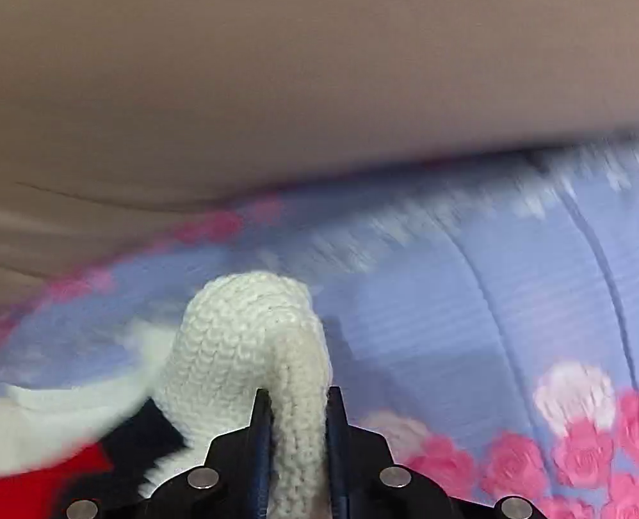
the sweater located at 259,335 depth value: 13.2 cm
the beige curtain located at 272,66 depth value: 19.9 cm
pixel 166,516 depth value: 5.8 cm
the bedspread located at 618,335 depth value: 13.0 cm
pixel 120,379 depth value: 20.6 cm
